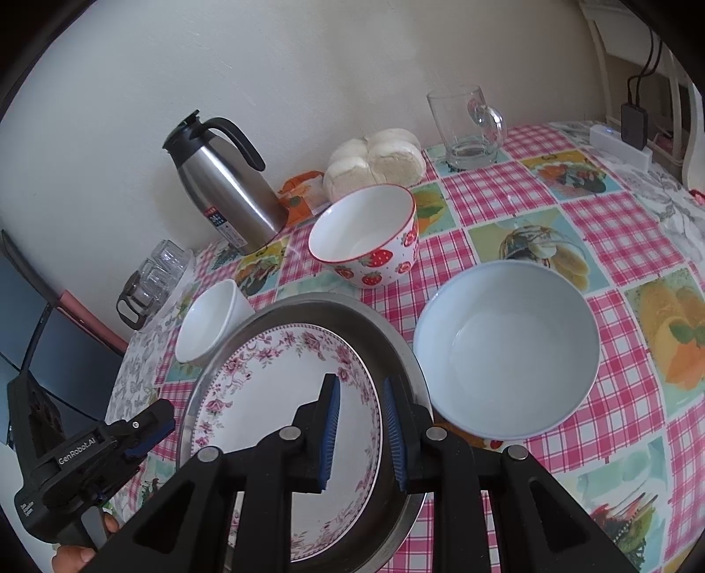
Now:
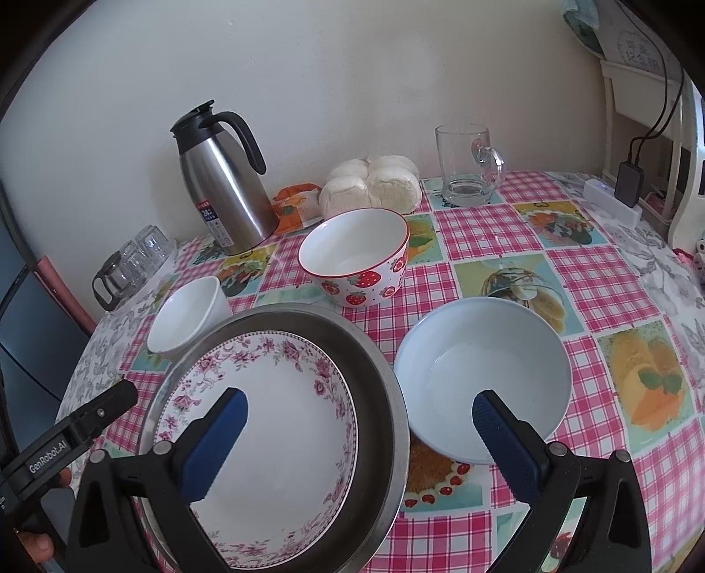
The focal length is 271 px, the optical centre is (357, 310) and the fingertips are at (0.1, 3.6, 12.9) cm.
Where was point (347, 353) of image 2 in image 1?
[365, 337]
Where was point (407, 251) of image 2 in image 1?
[417, 223]
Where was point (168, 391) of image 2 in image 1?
[199, 398]
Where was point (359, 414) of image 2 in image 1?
[381, 398]
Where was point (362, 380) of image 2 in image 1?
[382, 362]
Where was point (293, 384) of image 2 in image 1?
[317, 374]
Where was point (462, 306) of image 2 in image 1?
[478, 273]
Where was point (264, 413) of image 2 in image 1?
[293, 407]
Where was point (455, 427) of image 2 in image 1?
[482, 403]
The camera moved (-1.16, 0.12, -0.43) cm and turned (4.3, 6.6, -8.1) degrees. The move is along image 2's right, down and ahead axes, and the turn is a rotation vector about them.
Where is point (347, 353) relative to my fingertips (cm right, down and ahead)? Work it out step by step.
Same point in image 1: (365, 337)
Lens distortion: small
Corrected for the turn = (365, 337) rotated by (-4.3, -6.6, 8.1) degrees = (328, 356)
Disparity in x = 328 - 347 = -19 px
Pixels from centre = 328 - 357 = -29 px
Depth = (focal length * move right - pixels from centre * move ahead) / disparity = (271 * (-1.16) - (-29) * (-0.43)) / (-19) = (-314.36 - 12.47) / (-19) = -326.83 / (-19) = 17.2 cm
Right of the camera = (x - centre x) * depth / focal length = (347 - 357) * 17.2 / 271 = -0.6 cm
Down from the camera = (y - centre y) * depth / focal length = (353 - 310) * 17.2 / 271 = 2.7 cm
Offset = (right, down, depth) - fingertips = (-0.6, 2.7, 17.2) - (0.1, 3.6, 12.9) = (-0.7, -0.9, 4.3) cm
Between the fingers? no
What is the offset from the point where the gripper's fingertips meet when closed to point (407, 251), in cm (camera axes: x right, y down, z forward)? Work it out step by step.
Same point in image 1: (417, 223)
Lens distortion: too large to triangulate
Estimated depth: about 24.9 cm
Right of the camera: about 4.7 cm
Down from the camera: about -5.6 cm
Offset = (right, down, depth) - fingertips = (4.7, -5.6, 24.9) - (0.1, 3.6, 12.9) = (4.6, -9.2, 12.0) cm
Between the fingers? no
